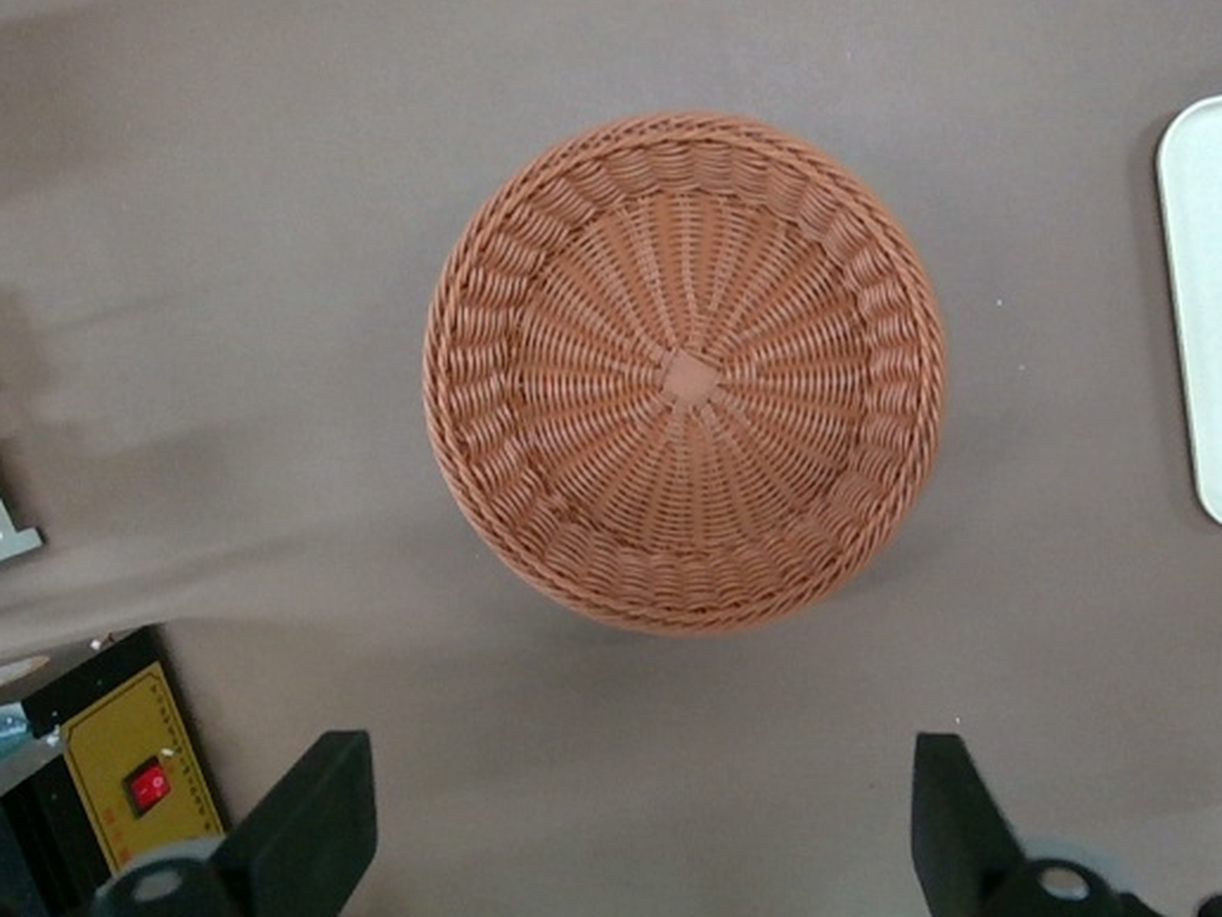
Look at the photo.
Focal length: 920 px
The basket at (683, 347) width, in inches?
About 11.3 in.
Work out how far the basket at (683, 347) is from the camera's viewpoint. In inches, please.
That's 22.0 in.
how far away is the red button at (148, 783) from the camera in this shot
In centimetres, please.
54.8 cm, roughly.
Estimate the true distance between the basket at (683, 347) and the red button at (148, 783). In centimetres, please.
Straight line: 41.5 cm.
